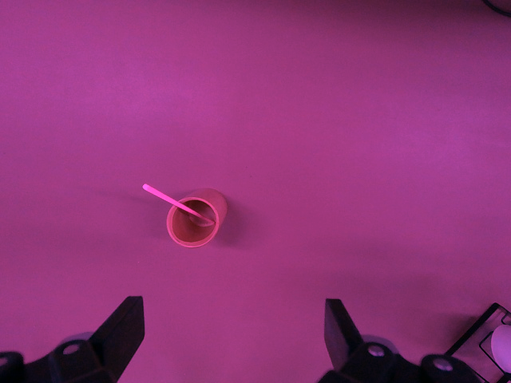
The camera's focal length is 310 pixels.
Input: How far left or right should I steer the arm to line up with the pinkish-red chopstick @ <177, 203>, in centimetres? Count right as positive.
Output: -10.6
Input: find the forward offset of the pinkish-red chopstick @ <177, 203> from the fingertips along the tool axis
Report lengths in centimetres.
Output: 30.2
